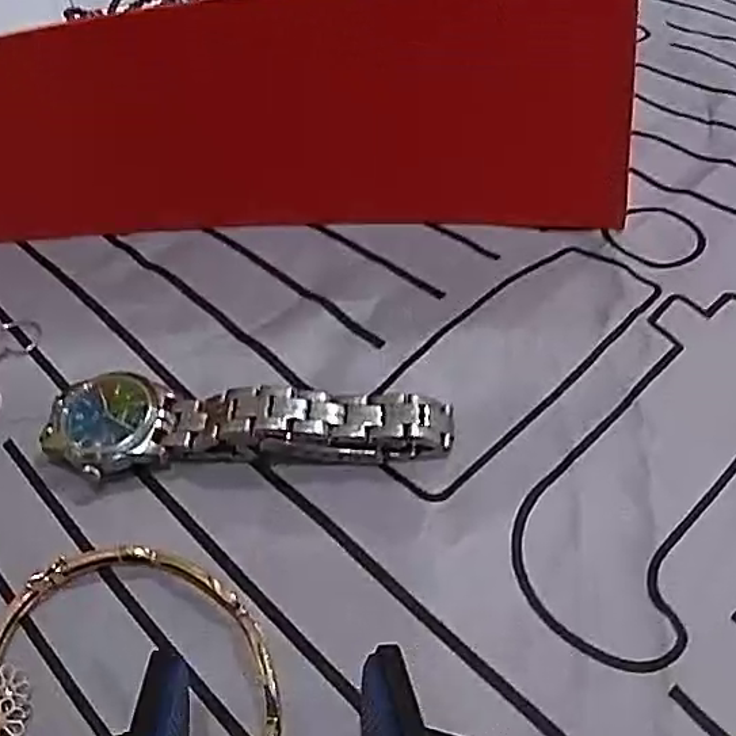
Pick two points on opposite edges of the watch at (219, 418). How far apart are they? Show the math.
Actual span ≈ 8.4 cm
Opposite edges: (44, 429), (449, 405)
Apparent span = √((449 − 44)² + (429 − 405)²) = 406 px
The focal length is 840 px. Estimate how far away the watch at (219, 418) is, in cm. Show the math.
Distance from the camera = focal length × actual span ÷ apparent span = 840 × 8.4 ÷ 406 = 17.4 cm
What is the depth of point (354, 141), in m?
0.183
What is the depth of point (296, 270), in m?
0.198
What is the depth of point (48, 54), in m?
0.176
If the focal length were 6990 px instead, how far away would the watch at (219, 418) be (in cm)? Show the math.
Distance from the camera = focal length × actual span ÷ apparent span = 6990 × 8.4 ÷ 406 = 144.6 cm
